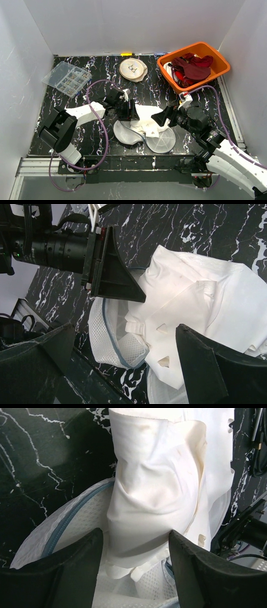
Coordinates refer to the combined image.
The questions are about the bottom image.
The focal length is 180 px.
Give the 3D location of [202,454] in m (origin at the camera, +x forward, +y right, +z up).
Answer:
(0.160, 0.062, 0.048)

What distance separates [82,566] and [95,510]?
40mm

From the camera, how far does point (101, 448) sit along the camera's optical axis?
0.148m

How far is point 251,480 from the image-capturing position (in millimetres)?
369

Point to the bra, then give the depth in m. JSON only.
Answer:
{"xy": [151, 491], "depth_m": 0.116}

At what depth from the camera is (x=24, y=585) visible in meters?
0.050

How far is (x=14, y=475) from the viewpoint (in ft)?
0.390

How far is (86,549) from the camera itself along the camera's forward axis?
105mm

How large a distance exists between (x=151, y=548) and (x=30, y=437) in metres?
0.114

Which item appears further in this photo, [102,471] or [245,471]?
[245,471]

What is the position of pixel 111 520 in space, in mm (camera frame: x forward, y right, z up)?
(119, -15, -8)

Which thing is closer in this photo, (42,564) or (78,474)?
(42,564)

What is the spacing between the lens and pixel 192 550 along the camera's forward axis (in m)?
0.094

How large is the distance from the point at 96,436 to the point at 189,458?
2.94 inches

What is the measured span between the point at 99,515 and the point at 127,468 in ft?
0.136

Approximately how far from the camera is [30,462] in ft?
0.400

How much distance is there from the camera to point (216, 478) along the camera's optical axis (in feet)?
0.765

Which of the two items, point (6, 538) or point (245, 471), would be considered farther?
point (245, 471)
